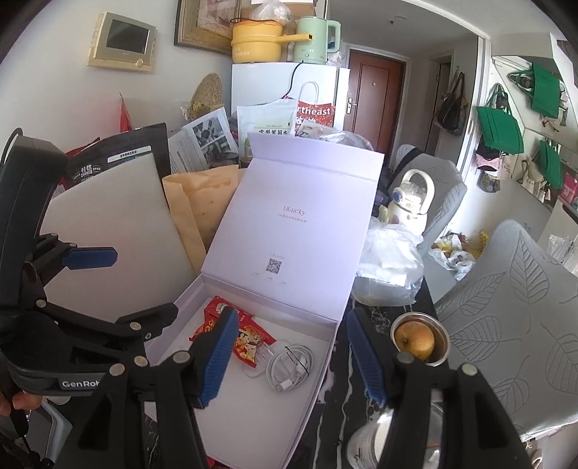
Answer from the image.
Query: depth of the surface at x=302, y=243
Answer in millimeters.
Result: 333 millimeters
Query: In the actual world, the surface at x=145, y=129 is how far from the surface at x=448, y=300? Answer in millimeters.
Result: 698 millimeters
Query: what depth is the surface at x=196, y=80 at
Answer in millimeters.
Result: 712 millimeters
Query: Distance of the surface at x=241, y=247 from the lens? Answer in millimeters.
Result: 347 millimeters
Query: How much distance separates the camera from the surface at x=448, y=300? Answer in millimeters.
Result: 430 millimeters
